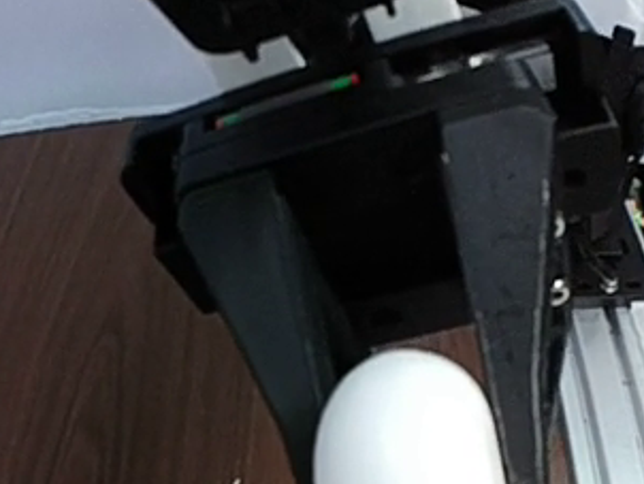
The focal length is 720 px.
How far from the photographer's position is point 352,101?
131 millimetres

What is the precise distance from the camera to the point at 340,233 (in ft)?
0.48

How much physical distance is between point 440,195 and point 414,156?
12mm

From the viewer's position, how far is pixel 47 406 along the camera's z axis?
0.41 meters

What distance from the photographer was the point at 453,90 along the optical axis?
124 millimetres

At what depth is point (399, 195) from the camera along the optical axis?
13.9 centimetres

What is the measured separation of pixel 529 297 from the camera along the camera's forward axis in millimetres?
106

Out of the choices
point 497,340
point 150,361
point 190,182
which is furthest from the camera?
point 150,361

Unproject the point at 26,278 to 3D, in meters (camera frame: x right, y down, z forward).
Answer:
(-0.217, 0.024, 0.498)

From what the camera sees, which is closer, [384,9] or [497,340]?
[497,340]

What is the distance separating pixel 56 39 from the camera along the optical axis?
0.64 m

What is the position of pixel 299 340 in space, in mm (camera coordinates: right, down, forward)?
(-4, 16, 113)

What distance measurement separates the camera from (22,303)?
0.48m

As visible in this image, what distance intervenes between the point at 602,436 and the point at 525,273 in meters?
0.31

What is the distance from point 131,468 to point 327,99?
30.9cm

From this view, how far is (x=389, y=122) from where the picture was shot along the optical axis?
0.12 meters

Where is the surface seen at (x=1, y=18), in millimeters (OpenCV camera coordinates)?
(-302, -224, 623)

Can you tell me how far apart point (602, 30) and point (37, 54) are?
0.52m

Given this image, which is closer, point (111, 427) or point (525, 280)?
point (525, 280)

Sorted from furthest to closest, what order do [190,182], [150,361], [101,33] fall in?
1. [101,33]
2. [150,361]
3. [190,182]

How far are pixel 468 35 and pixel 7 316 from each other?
0.43 metres

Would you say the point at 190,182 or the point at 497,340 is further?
the point at 190,182

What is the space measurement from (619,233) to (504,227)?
399 mm
